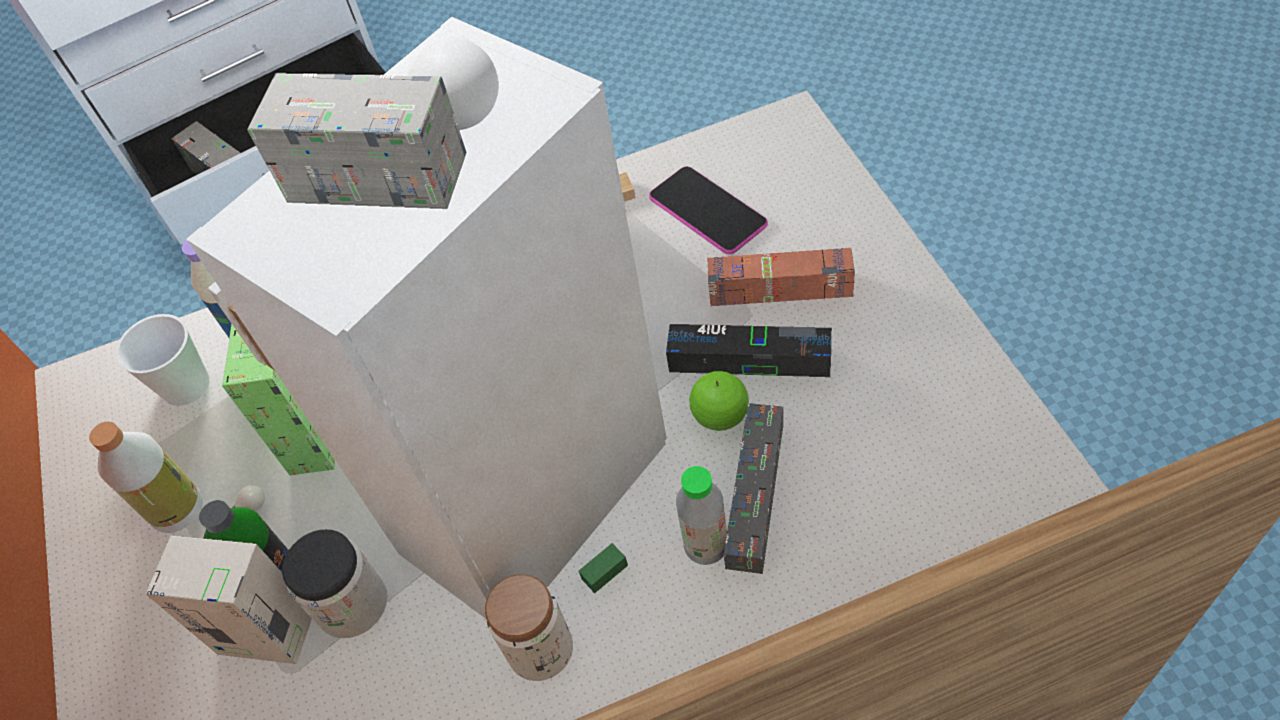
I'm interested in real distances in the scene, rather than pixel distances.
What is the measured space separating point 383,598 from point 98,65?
1630 mm

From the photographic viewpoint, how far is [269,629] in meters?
1.092

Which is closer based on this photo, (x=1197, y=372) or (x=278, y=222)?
(x=278, y=222)

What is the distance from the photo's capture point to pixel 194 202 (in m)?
2.363

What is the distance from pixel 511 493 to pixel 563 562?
0.193 m

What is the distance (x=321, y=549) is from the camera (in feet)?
3.622

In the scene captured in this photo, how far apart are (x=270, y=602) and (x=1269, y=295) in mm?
2023

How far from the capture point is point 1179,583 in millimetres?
969

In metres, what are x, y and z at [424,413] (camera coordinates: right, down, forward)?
(-0.164, 0.041, 0.839)

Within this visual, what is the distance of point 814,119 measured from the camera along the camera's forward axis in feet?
5.036

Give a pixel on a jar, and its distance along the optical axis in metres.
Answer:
(334, 583), 1.081 metres

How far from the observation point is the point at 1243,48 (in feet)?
8.642

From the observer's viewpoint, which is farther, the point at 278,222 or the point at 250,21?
the point at 250,21

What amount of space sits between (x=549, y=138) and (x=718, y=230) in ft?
2.097

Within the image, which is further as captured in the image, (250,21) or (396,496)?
(250,21)

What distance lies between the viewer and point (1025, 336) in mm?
2232

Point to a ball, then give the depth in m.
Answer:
(460, 76), 0.774 m

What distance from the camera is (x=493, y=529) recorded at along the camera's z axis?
3.328 feet

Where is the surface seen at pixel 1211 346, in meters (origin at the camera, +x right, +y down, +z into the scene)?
(1.126, -0.027, 2.168)
